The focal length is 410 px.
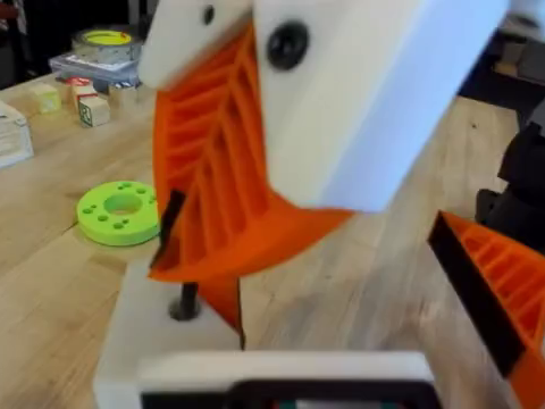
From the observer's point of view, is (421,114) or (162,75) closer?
(421,114)

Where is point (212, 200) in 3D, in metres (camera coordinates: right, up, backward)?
(-0.018, 0.001, -0.125)

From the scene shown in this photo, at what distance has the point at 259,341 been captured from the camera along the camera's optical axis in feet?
1.086

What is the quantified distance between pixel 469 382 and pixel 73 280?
1.101ft

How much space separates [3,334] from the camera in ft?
0.968

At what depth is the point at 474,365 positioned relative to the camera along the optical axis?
1.147 feet

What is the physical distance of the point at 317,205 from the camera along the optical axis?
0.096 m

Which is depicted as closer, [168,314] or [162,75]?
[168,314]

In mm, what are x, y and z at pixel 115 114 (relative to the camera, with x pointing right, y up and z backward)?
(-236, 135, -605)

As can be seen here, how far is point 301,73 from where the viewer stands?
9.5 centimetres

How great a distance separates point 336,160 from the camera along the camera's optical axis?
9.1 cm

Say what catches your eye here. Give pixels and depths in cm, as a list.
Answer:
- disc [120,213]: 42.1 cm

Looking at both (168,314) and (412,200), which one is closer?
(168,314)

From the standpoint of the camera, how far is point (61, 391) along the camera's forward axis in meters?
0.271

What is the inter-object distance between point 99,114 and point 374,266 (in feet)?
1.358

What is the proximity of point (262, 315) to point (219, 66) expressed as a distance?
0.261 meters

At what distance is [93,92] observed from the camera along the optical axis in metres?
0.580

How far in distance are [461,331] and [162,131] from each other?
337mm
